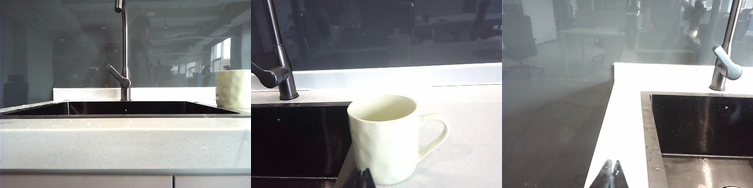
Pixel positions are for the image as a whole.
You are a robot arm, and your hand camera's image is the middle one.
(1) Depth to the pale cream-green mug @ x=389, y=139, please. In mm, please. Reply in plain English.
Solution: The distance from the camera to the pale cream-green mug @ x=389, y=139 is 239 millimetres.
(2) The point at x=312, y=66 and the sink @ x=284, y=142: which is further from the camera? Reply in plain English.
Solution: In this photo, of the point at x=312, y=66 and the sink @ x=284, y=142, the more distant one is the point at x=312, y=66.
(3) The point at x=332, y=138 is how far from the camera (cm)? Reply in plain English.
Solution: From the lens, the point at x=332, y=138 is about 41.7 centimetres away.
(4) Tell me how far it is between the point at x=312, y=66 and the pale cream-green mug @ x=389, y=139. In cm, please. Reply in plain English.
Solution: The segment joining the point at x=312, y=66 and the pale cream-green mug @ x=389, y=139 has a length of 46.5 centimetres.
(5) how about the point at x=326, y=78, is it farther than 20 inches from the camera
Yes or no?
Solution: Yes.
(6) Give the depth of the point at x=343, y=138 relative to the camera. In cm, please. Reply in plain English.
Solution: The point at x=343, y=138 is at a depth of 41.0 centimetres.
